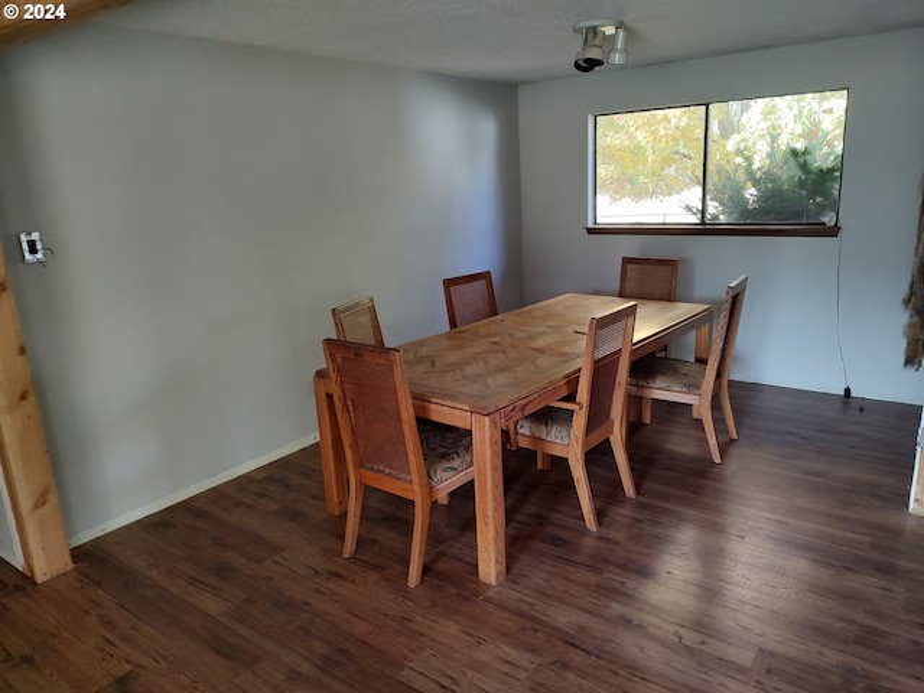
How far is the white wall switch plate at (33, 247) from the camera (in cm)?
246.4
